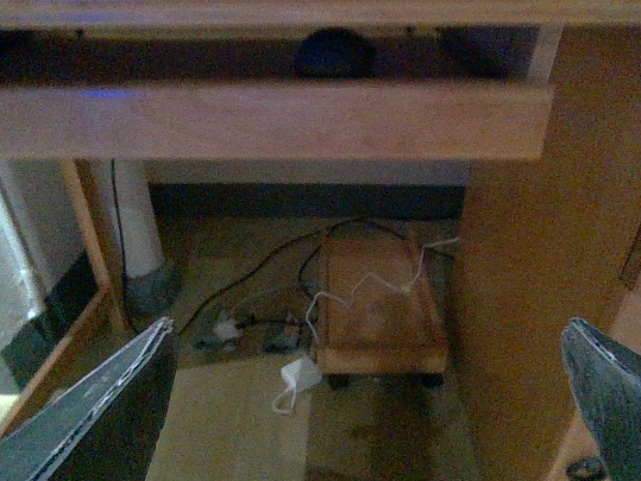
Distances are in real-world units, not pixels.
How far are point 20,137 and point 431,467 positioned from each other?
81.9 centimetres

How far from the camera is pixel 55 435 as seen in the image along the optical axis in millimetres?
67

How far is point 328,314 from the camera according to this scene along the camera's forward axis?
3.585ft

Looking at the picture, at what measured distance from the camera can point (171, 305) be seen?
1.216 meters

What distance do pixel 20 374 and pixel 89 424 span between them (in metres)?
1.114

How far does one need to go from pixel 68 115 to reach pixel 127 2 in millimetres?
99

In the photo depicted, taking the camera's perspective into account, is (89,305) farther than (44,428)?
Yes

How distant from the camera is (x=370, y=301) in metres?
1.132

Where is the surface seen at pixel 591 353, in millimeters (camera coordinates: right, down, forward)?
(52, 22, 90)

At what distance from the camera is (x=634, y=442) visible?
0.265 ft

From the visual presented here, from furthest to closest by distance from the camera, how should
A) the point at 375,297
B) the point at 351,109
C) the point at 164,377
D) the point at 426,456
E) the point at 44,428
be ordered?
the point at 375,297 > the point at 426,456 > the point at 351,109 > the point at 164,377 > the point at 44,428

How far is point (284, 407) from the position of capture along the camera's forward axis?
95.7cm

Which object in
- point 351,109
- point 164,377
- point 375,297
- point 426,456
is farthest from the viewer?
point 375,297

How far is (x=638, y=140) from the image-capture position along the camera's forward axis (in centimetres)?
36.3

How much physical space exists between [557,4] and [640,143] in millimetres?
180

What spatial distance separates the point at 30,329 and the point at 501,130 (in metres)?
1.041

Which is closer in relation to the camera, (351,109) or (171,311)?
(351,109)

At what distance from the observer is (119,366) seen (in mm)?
82

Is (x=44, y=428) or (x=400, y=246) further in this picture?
(x=400, y=246)

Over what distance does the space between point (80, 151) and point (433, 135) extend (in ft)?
0.783

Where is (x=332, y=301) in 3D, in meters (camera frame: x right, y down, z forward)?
(0.029, 0.144, 1.134)

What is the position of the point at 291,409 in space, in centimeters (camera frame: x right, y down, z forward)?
(-5.7, 33.7, 95.2)

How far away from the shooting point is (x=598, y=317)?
0.422 meters
